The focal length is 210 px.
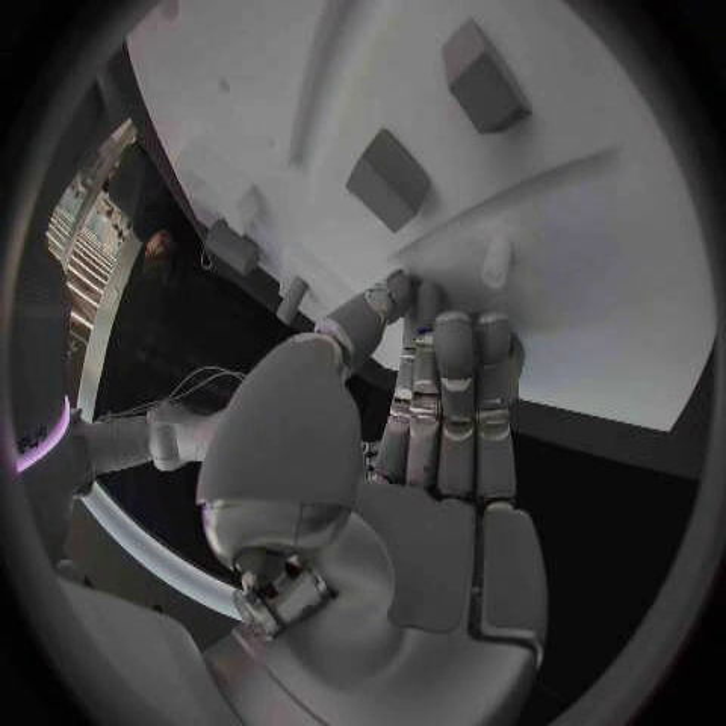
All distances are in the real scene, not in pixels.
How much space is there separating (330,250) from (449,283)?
0.084m

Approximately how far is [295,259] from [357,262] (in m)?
0.059

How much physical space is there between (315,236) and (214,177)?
0.086 m

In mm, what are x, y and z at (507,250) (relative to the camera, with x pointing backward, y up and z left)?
(-64, 35, -54)

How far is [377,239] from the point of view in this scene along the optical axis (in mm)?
102

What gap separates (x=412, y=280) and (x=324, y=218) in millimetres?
62

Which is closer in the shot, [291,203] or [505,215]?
[505,215]

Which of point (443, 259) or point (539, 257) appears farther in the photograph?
point (443, 259)

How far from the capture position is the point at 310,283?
182 mm

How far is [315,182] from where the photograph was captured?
0.298 ft

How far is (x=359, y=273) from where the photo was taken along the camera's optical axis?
145 millimetres

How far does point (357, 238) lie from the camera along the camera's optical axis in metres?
0.111

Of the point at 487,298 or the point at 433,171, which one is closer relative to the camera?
the point at 433,171

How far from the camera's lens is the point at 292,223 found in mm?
133

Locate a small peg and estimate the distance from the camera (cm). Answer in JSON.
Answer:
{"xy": [495, 262], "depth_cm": 6.4}

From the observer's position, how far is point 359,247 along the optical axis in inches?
4.65

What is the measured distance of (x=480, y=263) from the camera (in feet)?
0.276

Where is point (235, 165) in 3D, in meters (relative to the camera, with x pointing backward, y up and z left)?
(-0.098, 0.108, 0.090)
